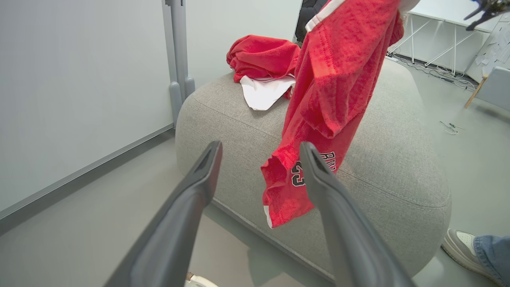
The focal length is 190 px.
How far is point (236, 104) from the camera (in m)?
0.383
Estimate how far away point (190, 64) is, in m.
0.701
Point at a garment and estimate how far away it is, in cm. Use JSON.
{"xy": [355, 28], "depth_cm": 16.2}
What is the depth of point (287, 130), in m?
0.244
